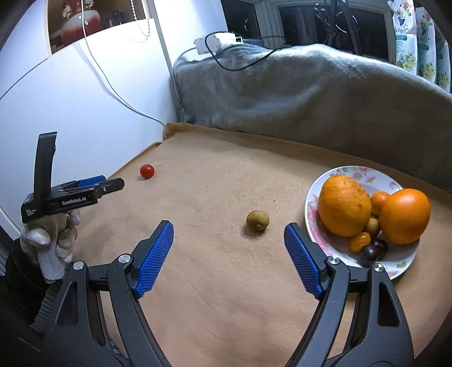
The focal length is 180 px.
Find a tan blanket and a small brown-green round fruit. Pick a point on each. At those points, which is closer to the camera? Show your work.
Tan blanket: pixel (228, 300), depth: about 15.3 cm
Small brown-green round fruit: pixel (258, 219), depth: about 20.5 cm
Comparison: 15.3 < 20.5
Answer: tan blanket
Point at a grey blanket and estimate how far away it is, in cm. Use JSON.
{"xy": [322, 96], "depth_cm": 22.3}
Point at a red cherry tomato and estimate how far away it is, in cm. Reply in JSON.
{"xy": [146, 171], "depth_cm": 35.6}
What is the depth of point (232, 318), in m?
0.135
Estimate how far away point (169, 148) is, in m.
0.445
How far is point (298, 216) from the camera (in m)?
0.218
